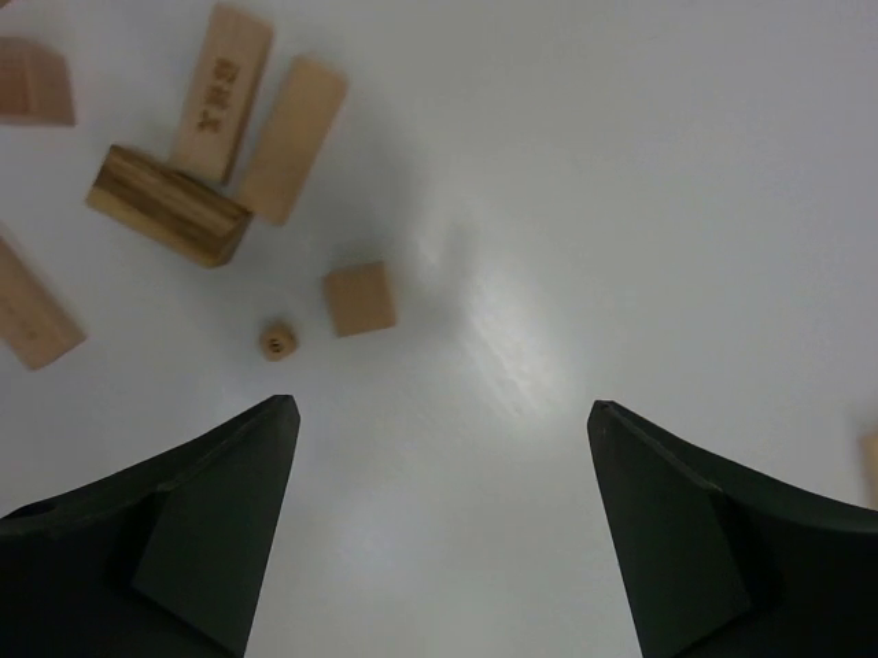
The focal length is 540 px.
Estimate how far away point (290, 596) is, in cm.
31.5
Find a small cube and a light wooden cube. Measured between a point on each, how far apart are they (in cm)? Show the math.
Small cube: at (358, 294), depth ≈ 25.5 cm
Light wooden cube: at (34, 78), depth ≈ 22.3 cm
Gap across the image ≈ 15.7 cm
Depth gap = 25.5 − 22.3 = 3.2 cm
Distance = √(gap across the image² + depth gap²) = √(15.7² + 3.2²) = 16.0 cm
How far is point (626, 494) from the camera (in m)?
0.119
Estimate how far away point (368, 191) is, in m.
0.272
